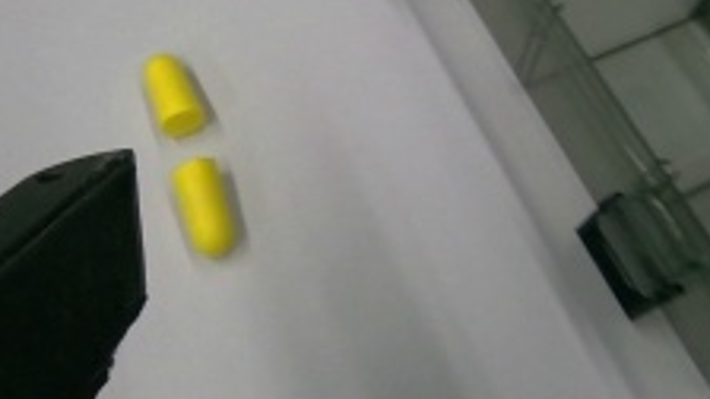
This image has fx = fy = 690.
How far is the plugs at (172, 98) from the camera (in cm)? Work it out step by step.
Real size ≈ 2.4 cm
Endpoints: (153, 60), (190, 134)
Size in the image = √((190 − 153)² + (134 − 60)²) = 83 px
Distance = focal length × real size ÷ size in the image = 690 × 2.4 ÷ 83 = 20.0 cm
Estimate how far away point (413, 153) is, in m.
0.195
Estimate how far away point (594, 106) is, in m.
0.164
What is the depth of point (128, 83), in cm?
20.2
